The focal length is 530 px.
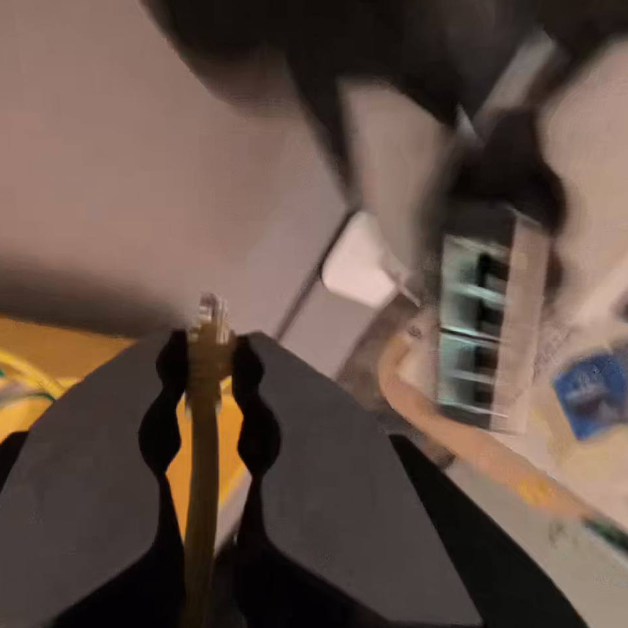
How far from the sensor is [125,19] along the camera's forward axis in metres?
0.336

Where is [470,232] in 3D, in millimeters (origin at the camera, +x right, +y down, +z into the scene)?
(39, -21, 154)

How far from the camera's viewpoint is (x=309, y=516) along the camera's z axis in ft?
0.253

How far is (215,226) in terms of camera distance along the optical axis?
1.563 feet

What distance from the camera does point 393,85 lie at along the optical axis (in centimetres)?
15.4

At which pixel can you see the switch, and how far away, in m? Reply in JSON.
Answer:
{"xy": [476, 320], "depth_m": 0.169}

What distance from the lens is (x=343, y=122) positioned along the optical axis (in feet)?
0.537

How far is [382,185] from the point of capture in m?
0.174

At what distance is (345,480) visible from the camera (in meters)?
0.085

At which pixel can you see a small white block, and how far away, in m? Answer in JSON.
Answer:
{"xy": [356, 266], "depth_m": 0.669}

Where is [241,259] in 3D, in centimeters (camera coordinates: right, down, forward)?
(-7.4, -5.2, 52.5)

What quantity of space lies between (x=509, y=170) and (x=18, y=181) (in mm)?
303

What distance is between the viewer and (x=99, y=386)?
101mm

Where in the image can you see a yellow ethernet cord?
[199, 492]

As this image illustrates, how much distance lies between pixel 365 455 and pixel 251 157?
41.3 cm

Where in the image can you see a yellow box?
[24,348]
